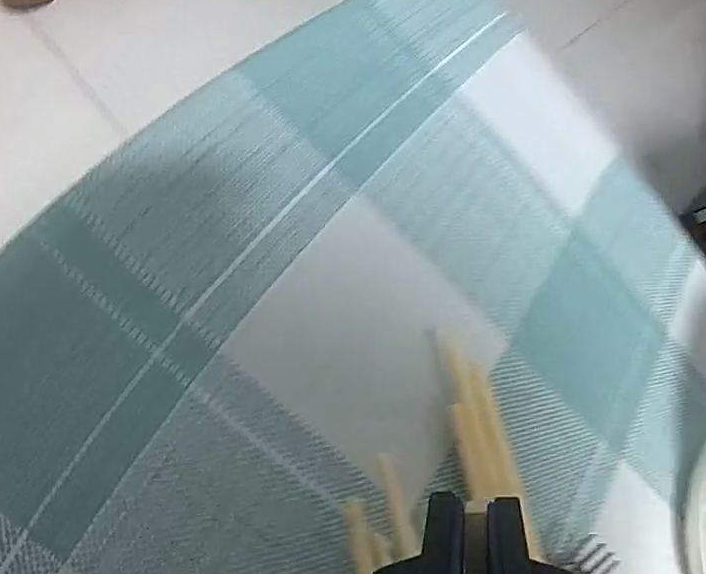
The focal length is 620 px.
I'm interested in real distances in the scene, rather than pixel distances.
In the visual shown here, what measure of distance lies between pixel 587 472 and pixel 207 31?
1.853 ft

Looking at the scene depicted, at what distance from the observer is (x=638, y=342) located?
0.658 ft

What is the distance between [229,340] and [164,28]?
20.81 inches

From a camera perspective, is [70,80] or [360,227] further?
[70,80]

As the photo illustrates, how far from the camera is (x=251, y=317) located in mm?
141

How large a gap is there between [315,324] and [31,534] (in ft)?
0.267

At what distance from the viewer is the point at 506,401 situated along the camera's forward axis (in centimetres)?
16.7

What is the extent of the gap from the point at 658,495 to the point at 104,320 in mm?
181

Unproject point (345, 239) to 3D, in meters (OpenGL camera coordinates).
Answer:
(-0.002, 0.012, -0.160)

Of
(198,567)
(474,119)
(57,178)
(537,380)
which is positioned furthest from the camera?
(57,178)

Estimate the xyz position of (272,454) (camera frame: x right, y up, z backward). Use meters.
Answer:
(-0.019, -0.037, -0.133)

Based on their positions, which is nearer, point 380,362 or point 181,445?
point 181,445

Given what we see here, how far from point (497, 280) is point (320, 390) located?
2.64 inches

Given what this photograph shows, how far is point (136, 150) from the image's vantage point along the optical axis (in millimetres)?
140

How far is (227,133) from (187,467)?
0.268 ft

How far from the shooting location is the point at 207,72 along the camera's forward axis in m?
0.566

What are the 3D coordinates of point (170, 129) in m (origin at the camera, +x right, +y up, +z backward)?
(-0.046, 0.039, -0.146)

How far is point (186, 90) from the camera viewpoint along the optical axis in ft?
1.805

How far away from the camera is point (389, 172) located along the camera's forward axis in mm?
172

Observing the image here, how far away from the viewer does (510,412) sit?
16.7cm

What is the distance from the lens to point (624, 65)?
0.969 meters

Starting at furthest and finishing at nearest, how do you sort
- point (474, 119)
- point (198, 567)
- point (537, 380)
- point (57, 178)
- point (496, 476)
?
point (57, 178), point (474, 119), point (537, 380), point (496, 476), point (198, 567)

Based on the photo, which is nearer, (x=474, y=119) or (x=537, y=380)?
(x=537, y=380)
